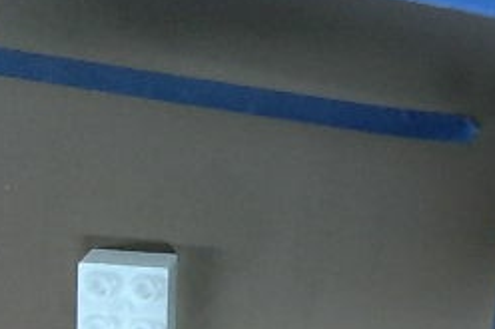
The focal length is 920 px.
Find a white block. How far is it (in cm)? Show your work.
Location: (124, 302)
Opposite edges: (76, 300), (174, 303)
Apparent size = √((174 − 76)² + (303 − 300)²) = 98 px
Real size ≈ 3.5 cm
Depth = focal length × real size ÷ apparent size = 920 × 3.5 ÷ 98 = 32.9 cm
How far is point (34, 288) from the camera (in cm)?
34.5
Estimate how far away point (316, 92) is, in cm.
32.8
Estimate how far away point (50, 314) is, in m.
0.346
